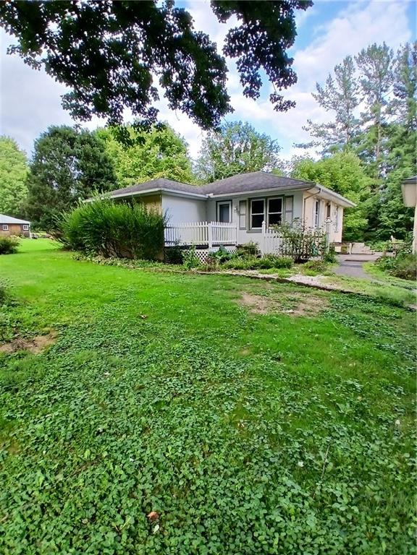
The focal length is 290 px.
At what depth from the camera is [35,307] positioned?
5.00 metres

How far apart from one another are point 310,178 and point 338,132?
12442 millimetres

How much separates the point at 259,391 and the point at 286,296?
338 centimetres

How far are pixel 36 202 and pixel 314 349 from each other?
20149 millimetres

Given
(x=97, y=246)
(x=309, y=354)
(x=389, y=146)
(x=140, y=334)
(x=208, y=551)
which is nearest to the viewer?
(x=208, y=551)

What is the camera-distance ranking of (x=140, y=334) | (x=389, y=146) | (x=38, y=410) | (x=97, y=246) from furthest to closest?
(x=389, y=146)
(x=97, y=246)
(x=140, y=334)
(x=38, y=410)

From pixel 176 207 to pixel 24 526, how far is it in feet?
39.4

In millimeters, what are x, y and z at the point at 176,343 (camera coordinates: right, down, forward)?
(-408, 839, 3633)

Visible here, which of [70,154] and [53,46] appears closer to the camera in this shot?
[53,46]

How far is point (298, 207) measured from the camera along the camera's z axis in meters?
11.8

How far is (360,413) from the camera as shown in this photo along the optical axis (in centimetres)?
234

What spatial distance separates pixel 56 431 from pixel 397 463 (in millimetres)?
2378

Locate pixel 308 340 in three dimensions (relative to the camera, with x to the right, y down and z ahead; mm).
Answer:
(1264, 795, 3645)

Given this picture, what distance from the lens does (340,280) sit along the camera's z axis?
7.39 m

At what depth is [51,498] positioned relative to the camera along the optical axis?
1.62 metres

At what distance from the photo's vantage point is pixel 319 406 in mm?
2412

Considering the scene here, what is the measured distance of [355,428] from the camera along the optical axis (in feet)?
7.13

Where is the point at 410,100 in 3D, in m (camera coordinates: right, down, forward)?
(16.65, -14.68, 23.70)

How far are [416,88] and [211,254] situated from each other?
26.5 meters

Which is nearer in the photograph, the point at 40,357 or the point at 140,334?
the point at 40,357

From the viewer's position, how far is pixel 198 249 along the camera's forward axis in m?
11.9

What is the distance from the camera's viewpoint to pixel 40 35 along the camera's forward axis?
12.0 feet

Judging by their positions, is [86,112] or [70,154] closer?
[86,112]
